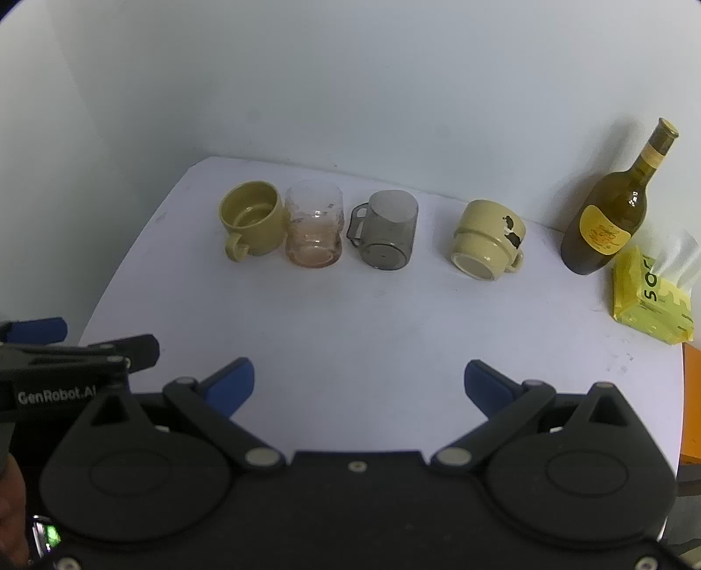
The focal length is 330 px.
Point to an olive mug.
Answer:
(252, 224)

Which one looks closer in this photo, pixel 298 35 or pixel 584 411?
pixel 584 411

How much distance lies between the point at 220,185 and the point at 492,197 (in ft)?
1.507

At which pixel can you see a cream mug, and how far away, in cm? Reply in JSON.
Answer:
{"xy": [489, 239], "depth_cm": 36.2}

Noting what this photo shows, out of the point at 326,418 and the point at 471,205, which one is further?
the point at 471,205

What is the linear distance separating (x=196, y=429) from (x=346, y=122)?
0.413 m

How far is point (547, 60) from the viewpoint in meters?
0.240

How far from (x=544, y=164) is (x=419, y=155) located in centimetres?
17.0

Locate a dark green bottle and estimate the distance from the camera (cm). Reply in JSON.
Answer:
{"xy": [609, 215], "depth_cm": 30.6}

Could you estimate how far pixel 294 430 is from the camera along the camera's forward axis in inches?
12.90

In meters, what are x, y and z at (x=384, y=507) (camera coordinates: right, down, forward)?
(0.004, 0.035, 0.045)

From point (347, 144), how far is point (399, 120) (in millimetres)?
86

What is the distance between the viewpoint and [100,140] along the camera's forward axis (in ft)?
1.596

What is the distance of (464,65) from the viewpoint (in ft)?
0.927

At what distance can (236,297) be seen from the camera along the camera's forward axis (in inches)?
16.35

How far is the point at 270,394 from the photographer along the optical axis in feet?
1.142

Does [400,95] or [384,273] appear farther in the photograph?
[384,273]

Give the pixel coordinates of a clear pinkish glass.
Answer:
(313,226)

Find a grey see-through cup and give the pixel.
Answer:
[390, 235]

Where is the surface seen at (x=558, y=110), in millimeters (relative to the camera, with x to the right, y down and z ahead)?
(232, -211, 283)

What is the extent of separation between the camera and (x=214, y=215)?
496 millimetres

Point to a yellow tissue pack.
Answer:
(653,298)

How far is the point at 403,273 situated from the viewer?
44.3 centimetres
